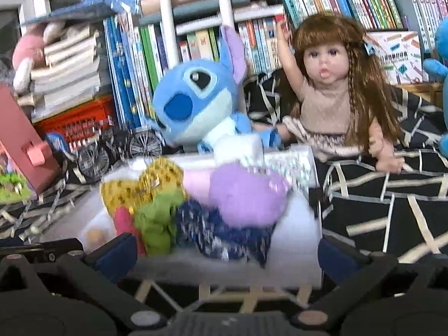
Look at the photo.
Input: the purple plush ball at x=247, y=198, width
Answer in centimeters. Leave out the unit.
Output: 7.3
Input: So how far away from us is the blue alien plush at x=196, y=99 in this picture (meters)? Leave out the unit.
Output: 0.395
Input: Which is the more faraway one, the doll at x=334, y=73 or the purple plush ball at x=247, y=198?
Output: doll
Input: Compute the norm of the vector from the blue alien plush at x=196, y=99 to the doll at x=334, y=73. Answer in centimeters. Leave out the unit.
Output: 19.6
